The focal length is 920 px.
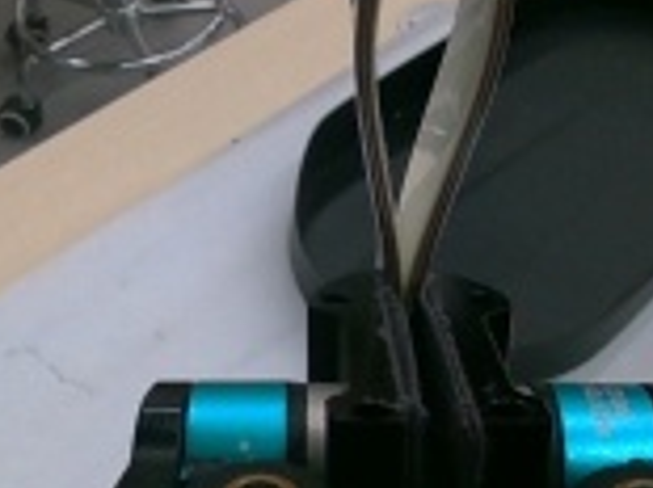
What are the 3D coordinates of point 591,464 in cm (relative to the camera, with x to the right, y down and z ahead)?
(2.4, 2.0, 8.1)

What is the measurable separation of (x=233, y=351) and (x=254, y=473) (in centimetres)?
28.8

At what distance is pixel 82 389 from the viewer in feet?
1.134

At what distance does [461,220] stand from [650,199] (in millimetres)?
90

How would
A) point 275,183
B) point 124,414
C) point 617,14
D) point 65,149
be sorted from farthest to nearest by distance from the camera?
point 617,14
point 65,149
point 275,183
point 124,414

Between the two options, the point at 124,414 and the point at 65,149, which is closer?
the point at 124,414

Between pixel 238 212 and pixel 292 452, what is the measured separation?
33.0cm

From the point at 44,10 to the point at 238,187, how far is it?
1.126 meters

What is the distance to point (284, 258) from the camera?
15.48 inches

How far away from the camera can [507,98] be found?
0.469 meters

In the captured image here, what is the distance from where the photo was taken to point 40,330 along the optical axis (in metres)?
0.363

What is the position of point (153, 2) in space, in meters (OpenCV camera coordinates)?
(-0.276, -0.384, 1.475)

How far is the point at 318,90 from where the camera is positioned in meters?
0.476

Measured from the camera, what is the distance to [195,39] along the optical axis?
1.279 m

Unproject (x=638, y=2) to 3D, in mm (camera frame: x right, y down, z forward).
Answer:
(171, -133, 515)

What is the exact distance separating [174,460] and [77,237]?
13.62 inches

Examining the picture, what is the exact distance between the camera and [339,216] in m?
0.408

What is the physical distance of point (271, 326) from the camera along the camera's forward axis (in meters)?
0.369

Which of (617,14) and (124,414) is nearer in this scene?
(124,414)

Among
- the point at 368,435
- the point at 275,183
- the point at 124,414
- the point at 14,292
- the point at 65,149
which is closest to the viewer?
the point at 368,435

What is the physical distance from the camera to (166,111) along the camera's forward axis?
481mm

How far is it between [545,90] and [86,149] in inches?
9.25

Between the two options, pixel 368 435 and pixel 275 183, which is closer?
pixel 368 435
